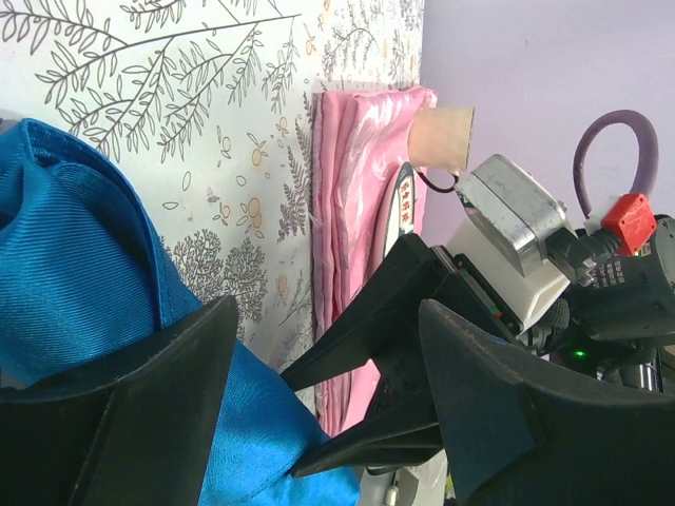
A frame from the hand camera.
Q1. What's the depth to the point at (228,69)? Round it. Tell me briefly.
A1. 7 in, roughly.

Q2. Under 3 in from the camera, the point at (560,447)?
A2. Yep

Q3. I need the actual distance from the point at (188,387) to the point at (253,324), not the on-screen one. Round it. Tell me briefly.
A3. roughly 4 in

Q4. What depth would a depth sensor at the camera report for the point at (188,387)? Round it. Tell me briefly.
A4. 4 in or so.

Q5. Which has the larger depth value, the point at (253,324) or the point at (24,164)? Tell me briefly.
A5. My answer is the point at (253,324).

